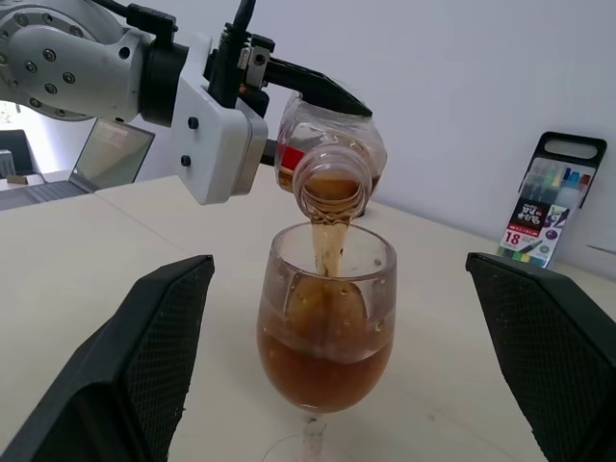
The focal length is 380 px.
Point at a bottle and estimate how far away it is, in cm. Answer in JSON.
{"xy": [325, 163], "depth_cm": 16.3}
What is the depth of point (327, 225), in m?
0.17
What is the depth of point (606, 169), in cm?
53.5
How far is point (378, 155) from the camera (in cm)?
18.8
